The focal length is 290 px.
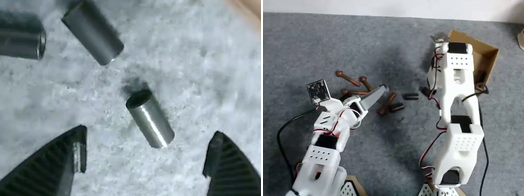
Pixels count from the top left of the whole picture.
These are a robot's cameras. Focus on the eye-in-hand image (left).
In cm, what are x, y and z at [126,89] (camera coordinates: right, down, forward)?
(-0.2, -0.5, 18.1)

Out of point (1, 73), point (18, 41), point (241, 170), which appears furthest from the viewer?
point (1, 73)

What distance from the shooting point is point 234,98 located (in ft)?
0.61

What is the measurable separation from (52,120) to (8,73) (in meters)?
0.04

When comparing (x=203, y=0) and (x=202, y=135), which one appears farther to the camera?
(x=202, y=135)

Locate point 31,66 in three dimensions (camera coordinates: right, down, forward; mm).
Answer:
(-60, -19, 172)

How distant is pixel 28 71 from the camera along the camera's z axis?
0.17m

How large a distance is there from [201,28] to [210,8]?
11 millimetres

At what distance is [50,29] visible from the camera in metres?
0.16

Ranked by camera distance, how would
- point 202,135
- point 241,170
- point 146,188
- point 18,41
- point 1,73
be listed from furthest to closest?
point 146,188, point 202,135, point 1,73, point 18,41, point 241,170

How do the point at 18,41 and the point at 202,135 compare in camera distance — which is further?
the point at 202,135

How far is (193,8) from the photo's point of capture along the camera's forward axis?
0.16 metres

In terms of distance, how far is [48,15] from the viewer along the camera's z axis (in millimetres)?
158

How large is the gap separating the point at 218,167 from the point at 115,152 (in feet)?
0.34

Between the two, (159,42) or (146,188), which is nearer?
(159,42)

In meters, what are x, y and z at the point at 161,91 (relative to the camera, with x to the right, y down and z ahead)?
(0.019, -0.004, 0.182)

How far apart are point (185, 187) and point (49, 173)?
0.476 ft

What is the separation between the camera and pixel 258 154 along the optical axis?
205 mm

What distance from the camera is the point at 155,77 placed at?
6.99 inches

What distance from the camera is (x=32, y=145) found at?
19.7 centimetres

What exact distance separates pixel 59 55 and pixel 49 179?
0.304ft

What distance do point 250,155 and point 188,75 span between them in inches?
2.94

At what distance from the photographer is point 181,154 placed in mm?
205
